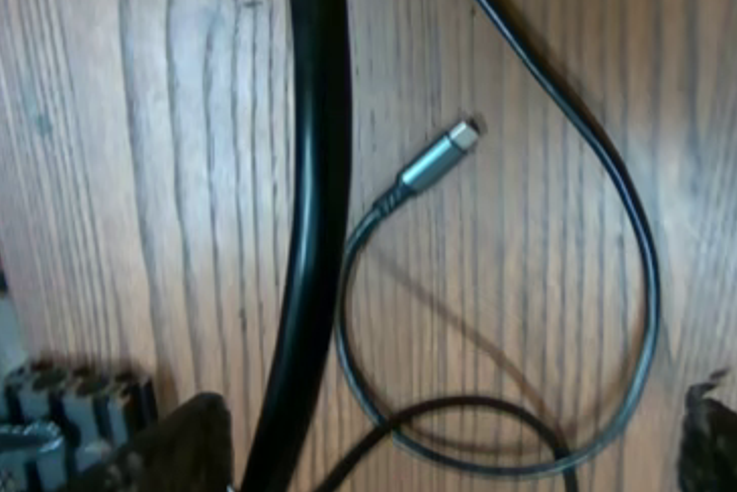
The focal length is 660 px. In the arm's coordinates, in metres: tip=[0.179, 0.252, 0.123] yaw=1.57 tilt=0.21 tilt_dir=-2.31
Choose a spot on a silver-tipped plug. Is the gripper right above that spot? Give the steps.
Silver-tipped plug: at (446, 152)
Spot straight below the gripper: (518, 180)
Gap right in the picture ~ -0.024 m
Gap up in the picture ~ 0.009 m
Picture right, in the arm's axes = (cos(yaw), sin(yaw)) = (cos(1.57), sin(1.57)) = (0.001, 1.000)
Picture up, in the arm's axes = (-sin(yaw), cos(yaw)) = (-1.000, 0.001)
Move = gap right * picture right + gap up * picture up = -0.024 * (0.001, 1.000) + 0.009 * (-1.000, 0.001) = (-0.009, -0.024) m
New position = tip + move = (0.179, 0.252) + (-0.009, -0.024) = (0.170, 0.228) m
Length of the move = sqrt((-0.009)**2 + (-0.024)**2) = 0.026 m
Lined up (within 0.02 m)? 0.026 >= 0.02, so no
